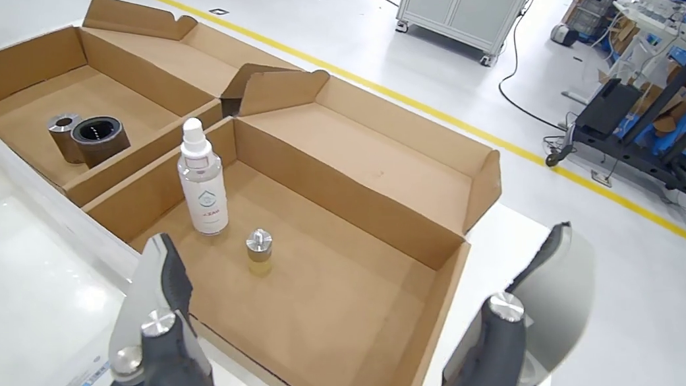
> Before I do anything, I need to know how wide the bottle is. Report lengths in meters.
~0.039 metres
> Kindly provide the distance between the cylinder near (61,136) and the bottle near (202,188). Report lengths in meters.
~0.216 metres
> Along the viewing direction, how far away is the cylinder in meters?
~0.357 metres
